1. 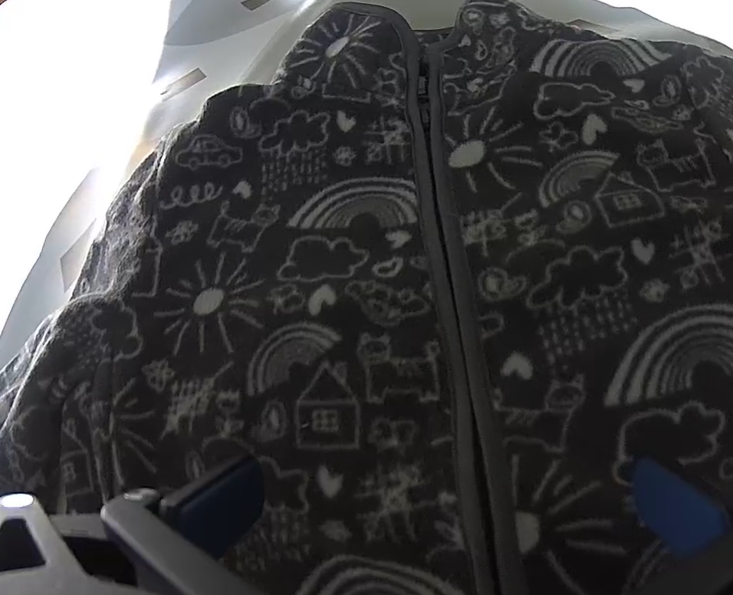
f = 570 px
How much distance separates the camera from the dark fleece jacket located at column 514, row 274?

217 mm

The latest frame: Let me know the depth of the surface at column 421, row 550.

172 mm

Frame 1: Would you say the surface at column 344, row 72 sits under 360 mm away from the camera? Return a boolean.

true

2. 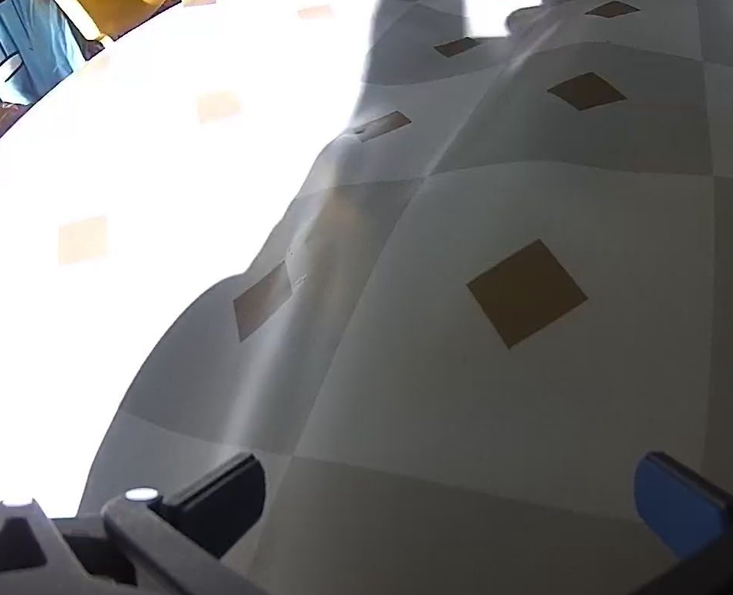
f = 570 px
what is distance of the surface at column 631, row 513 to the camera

159 mm

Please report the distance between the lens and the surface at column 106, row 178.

393 mm

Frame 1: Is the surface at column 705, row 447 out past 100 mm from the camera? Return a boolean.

true

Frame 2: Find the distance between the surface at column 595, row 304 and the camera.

214 mm

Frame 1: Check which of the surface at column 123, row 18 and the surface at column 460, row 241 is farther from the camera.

the surface at column 123, row 18

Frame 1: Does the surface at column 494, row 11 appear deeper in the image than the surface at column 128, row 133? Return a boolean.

false

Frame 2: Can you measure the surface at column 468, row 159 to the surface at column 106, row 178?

267 mm

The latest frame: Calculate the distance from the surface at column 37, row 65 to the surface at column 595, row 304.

680 mm

